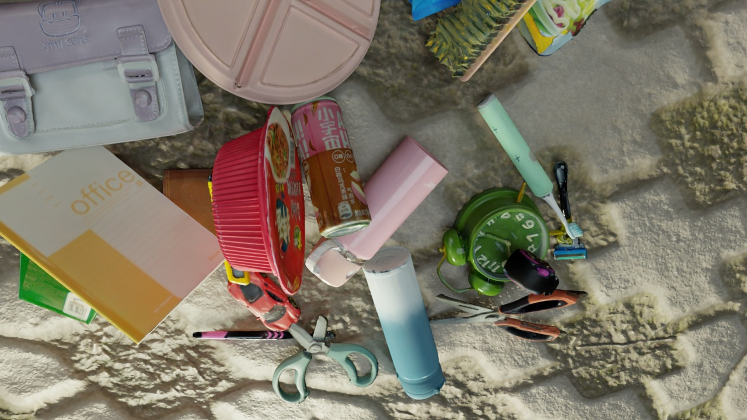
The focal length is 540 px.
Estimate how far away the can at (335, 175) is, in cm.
58.4
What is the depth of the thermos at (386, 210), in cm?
63.5
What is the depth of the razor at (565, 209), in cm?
70.0
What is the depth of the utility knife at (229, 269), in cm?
62.6
